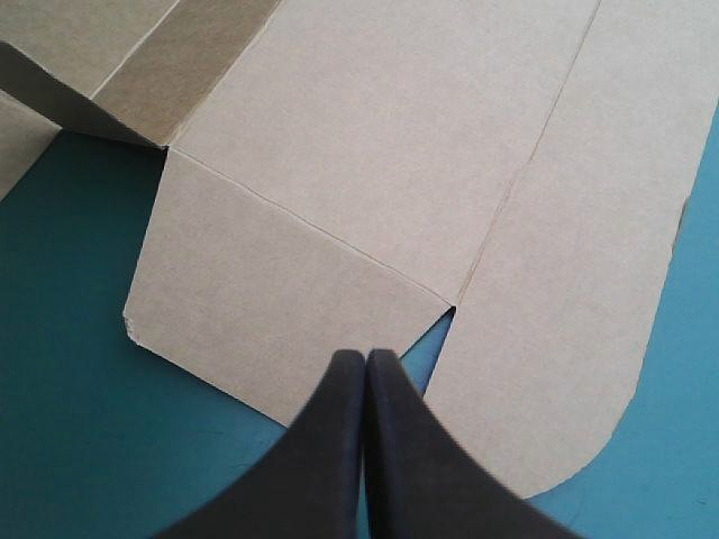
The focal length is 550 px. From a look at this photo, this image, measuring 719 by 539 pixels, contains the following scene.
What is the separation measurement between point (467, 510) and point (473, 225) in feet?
0.902

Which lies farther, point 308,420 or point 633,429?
point 633,429

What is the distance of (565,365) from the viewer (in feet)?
0.975

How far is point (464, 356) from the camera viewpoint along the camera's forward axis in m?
0.298

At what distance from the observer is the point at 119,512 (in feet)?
0.859

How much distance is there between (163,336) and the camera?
297 mm

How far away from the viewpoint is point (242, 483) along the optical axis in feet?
0.232

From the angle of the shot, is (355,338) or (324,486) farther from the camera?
(355,338)

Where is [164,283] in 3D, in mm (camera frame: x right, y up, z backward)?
(-108, -22, -309)

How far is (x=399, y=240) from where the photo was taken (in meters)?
0.324

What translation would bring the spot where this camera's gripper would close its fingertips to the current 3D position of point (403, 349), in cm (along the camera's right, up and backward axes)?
(2.3, -2.5, -17.6)

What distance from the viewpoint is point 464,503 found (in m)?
0.067

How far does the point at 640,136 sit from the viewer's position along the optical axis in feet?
1.191

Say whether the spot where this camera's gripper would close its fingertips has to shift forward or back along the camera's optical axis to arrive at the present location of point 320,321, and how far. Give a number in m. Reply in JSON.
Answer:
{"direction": "forward", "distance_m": 0.179}

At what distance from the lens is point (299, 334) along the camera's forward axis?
0.298m

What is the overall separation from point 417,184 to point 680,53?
22.2 centimetres

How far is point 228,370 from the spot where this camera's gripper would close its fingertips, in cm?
18.4

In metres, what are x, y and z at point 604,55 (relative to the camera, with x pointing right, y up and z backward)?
(0.173, 0.132, -0.394)

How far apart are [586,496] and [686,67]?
0.971ft

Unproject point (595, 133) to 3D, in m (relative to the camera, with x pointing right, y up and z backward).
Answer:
(0.154, 0.072, -0.364)

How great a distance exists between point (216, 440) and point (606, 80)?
1.104ft

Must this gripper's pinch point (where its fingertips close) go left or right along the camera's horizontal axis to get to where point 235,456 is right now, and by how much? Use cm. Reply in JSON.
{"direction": "left", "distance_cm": 6.2}

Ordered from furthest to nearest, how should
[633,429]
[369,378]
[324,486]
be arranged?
[633,429] → [369,378] → [324,486]

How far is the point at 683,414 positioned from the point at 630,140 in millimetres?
171

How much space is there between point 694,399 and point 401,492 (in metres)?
0.287

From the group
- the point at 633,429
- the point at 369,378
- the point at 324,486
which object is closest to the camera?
the point at 324,486

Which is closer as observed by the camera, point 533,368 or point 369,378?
point 369,378
